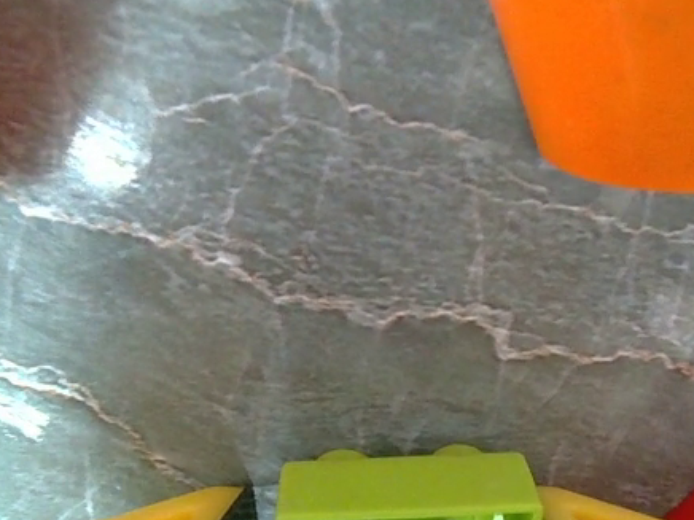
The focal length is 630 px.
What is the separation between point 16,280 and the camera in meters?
0.074

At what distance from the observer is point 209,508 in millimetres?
80

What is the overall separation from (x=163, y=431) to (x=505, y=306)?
1.88 inches

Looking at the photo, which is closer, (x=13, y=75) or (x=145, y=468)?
(x=13, y=75)

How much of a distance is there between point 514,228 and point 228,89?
35 mm

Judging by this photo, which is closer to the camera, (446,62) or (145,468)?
(446,62)

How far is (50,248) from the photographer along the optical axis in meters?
0.072

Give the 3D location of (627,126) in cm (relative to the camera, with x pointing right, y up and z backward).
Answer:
(2.3, 1.1, -5.0)

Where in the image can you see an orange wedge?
(683, 45)

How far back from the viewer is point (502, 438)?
8.5 cm

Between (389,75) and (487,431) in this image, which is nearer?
(389,75)

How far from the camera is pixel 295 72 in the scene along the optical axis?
64 mm

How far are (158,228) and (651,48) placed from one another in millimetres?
52

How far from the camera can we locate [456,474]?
78 mm

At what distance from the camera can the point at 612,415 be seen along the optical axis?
8.3 cm

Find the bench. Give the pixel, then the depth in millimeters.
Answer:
(350, 252), 72 millimeters

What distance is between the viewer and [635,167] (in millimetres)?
52

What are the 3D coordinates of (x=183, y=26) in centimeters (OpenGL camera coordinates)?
(-1.6, 2.3, -6.2)

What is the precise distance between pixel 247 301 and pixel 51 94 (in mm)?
30
